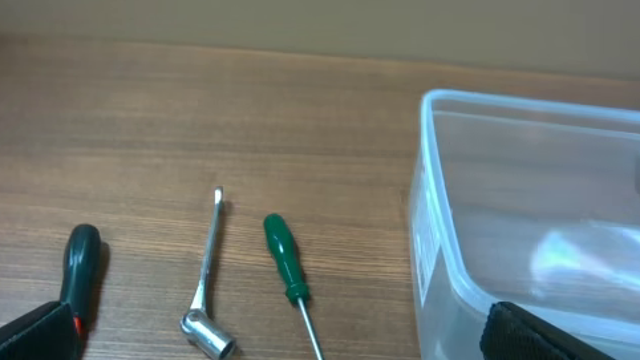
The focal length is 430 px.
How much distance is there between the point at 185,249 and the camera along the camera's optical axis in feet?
1.008

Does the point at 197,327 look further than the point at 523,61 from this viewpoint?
No

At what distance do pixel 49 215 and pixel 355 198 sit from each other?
0.244 metres

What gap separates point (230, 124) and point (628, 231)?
0.365m

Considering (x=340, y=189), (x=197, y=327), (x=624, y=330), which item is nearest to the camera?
(x=624, y=330)

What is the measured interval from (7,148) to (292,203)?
0.895 ft

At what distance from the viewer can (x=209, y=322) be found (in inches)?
9.80

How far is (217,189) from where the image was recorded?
0.353 m

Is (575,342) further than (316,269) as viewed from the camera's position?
No

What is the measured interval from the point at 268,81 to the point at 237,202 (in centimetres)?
22.1

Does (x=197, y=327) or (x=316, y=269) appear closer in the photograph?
(x=197, y=327)

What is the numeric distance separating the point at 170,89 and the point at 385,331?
35.9 cm

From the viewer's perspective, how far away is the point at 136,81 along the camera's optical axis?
19.42 inches

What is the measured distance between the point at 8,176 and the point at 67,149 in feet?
0.177

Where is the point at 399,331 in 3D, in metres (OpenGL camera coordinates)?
(0.049, -0.094, -0.276)

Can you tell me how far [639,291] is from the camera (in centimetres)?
32.1

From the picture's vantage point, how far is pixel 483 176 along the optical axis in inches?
13.51

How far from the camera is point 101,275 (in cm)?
28.0

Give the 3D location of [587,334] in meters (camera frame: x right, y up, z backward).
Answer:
(0.105, -0.060, -0.178)

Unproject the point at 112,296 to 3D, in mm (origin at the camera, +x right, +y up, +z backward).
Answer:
(-134, -75, -269)

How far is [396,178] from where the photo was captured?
1.305 ft

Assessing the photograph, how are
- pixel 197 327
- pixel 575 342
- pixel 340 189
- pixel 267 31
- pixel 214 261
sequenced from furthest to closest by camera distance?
pixel 267 31
pixel 340 189
pixel 214 261
pixel 197 327
pixel 575 342

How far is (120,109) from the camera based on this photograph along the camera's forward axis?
17.47 inches
